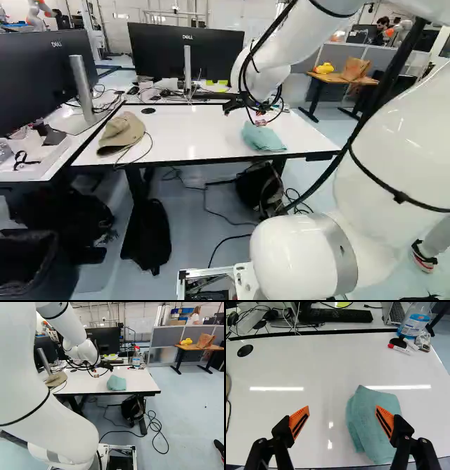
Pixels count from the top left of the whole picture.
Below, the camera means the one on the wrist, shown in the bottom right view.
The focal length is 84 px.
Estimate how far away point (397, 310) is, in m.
0.514
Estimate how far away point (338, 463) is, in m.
0.246
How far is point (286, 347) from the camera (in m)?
0.436
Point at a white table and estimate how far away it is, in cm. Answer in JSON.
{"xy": [320, 368], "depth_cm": 38.0}
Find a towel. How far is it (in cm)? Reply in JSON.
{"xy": [366, 417], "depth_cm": 26.5}
